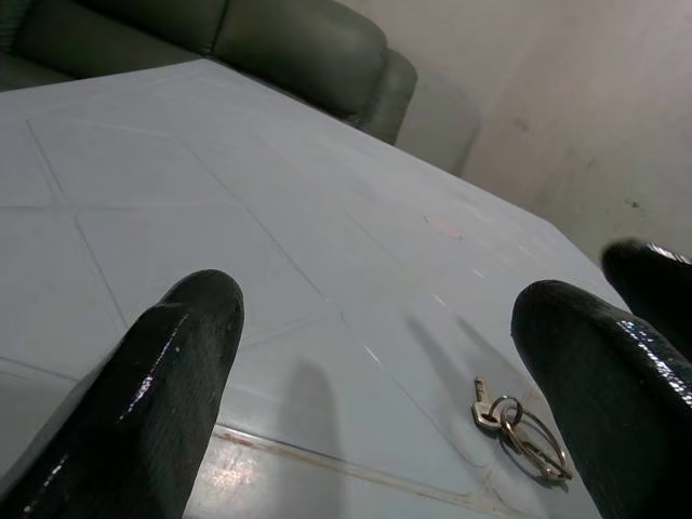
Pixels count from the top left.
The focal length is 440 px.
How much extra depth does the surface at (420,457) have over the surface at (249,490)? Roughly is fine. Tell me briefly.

It's 0.05 m farther away.

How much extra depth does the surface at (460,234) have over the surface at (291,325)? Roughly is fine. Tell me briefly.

It's 0.30 m farther away.

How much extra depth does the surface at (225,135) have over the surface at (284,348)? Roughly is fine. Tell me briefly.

It's 0.22 m farther away.

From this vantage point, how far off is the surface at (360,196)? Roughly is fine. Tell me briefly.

Depth: 0.46 m.

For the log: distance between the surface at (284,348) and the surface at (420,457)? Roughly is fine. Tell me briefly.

Around 0.07 m, point to point.

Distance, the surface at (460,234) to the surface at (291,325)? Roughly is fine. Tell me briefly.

0.34 m or so.

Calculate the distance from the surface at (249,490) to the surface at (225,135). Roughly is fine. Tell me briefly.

Roughly 0.36 m in a straight line.

